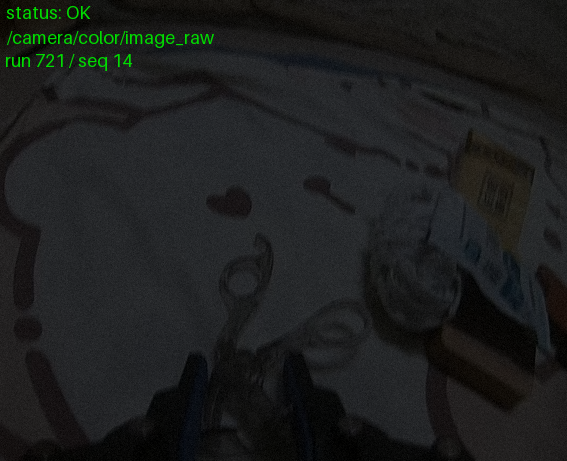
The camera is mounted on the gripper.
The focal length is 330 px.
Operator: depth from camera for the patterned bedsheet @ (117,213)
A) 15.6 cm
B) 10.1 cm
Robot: A)
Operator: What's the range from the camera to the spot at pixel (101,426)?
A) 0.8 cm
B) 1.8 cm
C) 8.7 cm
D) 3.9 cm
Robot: C)
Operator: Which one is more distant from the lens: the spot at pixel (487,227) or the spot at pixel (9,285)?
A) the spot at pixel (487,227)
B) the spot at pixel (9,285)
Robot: A)
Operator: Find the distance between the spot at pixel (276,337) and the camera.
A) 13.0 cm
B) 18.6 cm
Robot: A)
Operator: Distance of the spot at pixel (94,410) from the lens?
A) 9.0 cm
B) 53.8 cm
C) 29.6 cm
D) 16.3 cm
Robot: A)
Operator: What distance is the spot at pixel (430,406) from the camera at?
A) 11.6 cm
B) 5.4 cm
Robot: A)
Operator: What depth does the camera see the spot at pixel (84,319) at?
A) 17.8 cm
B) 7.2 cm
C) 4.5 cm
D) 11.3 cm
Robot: D)
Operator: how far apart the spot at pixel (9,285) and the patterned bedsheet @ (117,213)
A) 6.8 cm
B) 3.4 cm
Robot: A)
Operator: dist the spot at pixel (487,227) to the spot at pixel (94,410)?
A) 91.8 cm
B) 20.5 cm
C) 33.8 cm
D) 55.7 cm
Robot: B)
